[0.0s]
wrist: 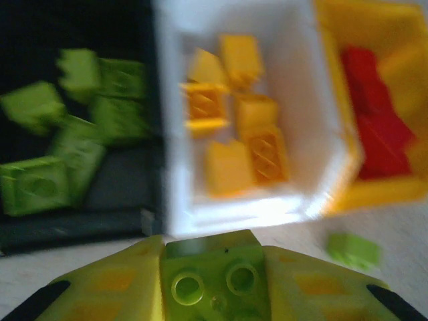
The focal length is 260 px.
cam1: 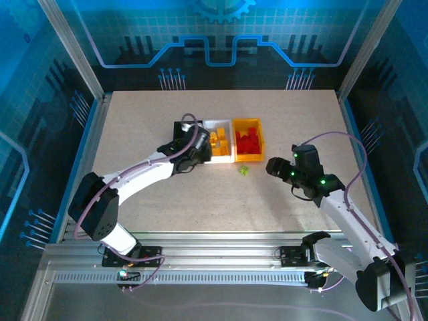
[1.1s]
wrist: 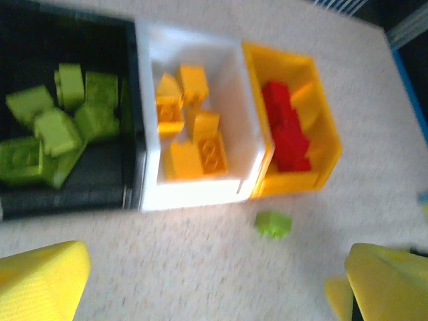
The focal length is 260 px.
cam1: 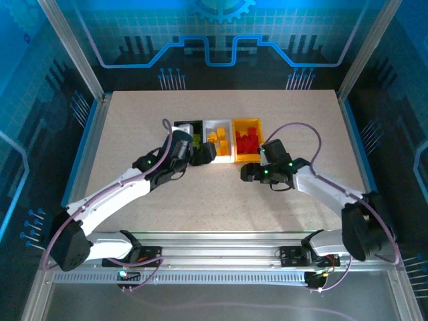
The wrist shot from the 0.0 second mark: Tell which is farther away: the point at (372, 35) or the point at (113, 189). point at (372, 35)
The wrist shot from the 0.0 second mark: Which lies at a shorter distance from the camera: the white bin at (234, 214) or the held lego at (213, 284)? held lego
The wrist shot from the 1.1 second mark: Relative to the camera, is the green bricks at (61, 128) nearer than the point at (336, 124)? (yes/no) yes
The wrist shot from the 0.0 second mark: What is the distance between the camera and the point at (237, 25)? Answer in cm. 22.3
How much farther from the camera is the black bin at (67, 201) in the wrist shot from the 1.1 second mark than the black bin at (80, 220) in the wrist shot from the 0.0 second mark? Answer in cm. 5.2
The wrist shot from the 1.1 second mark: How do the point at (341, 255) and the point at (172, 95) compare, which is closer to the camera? point at (172, 95)
